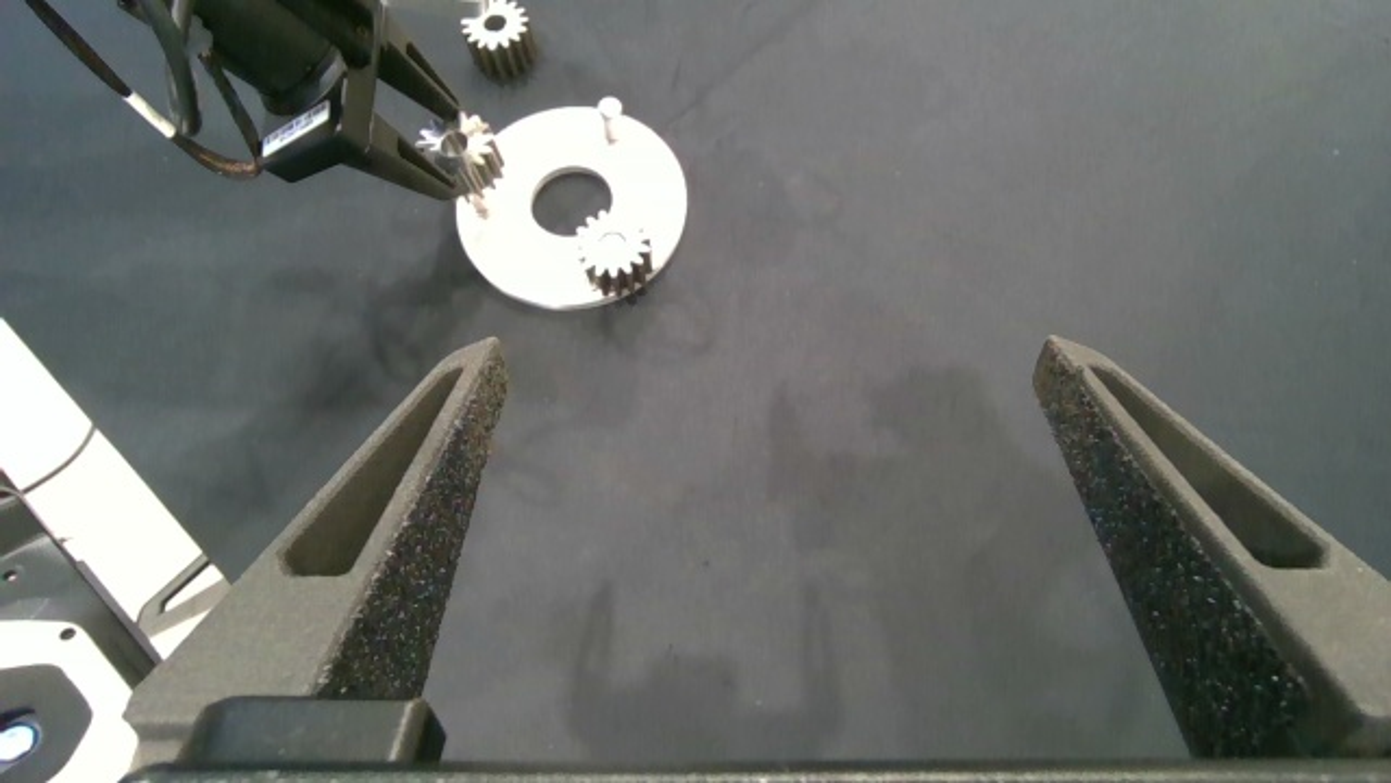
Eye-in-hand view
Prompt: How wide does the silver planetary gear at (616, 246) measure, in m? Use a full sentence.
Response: The real-world width of the silver planetary gear at (616, 246) is close to 0.038 meters.

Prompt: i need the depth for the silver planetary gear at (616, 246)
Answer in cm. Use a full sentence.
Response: The silver planetary gear at (616, 246) lies at roughly 39.3 centimeters from the camera.

